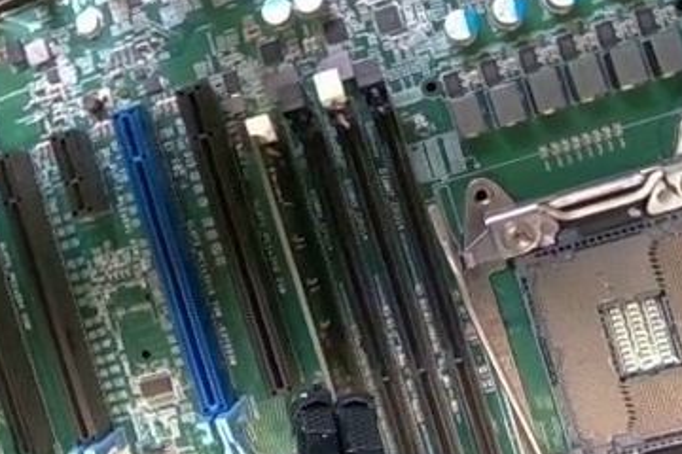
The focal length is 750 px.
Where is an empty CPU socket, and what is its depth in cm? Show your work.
Position in the image: (648, 326)
Edge pixels: (612, 230), (672, 441)
Size in pixels = √((672 - 612)² + (441 - 230)²) = 219 px
Actual size ≈ 5.8 cm
Distance from the camera = focal length · actual size / size in pixels = 750 · 5.8 / 219 = 19.9 cm
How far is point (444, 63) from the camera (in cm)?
20.2
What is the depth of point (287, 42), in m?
0.211
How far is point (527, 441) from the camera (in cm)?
20.1
